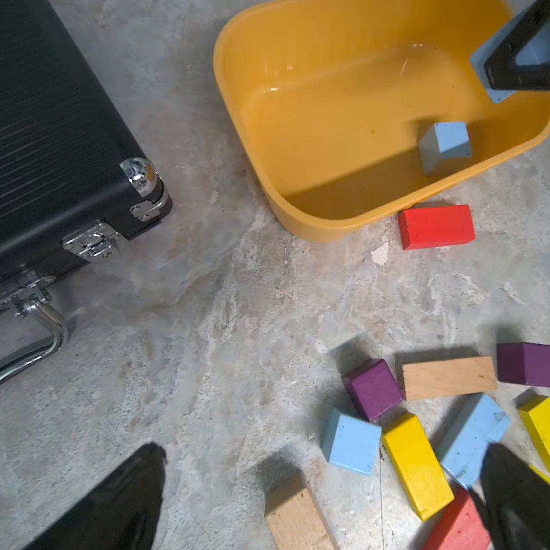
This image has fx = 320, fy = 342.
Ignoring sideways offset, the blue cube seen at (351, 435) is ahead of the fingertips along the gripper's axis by 0.081m.
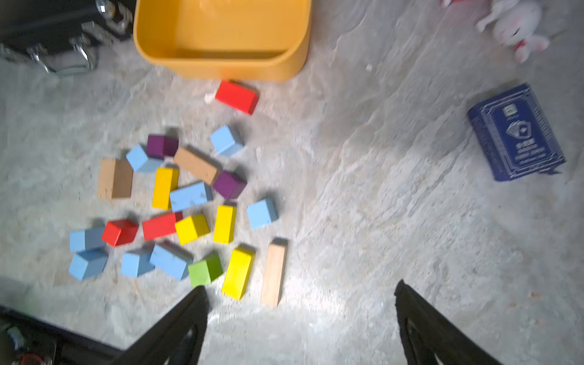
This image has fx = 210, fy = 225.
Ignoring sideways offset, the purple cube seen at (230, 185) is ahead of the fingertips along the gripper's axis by 0.196m.
